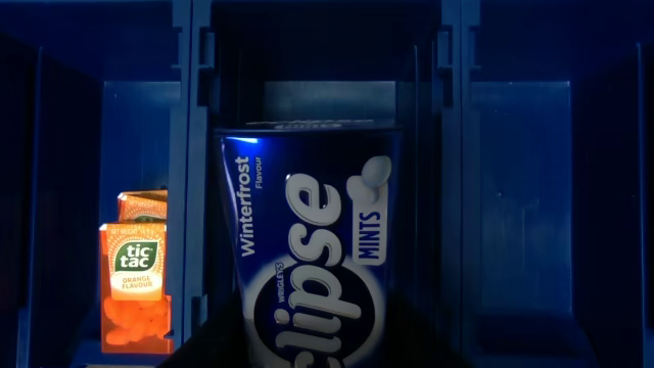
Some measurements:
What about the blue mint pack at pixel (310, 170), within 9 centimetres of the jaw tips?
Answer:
yes
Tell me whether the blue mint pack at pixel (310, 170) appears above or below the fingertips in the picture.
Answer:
above
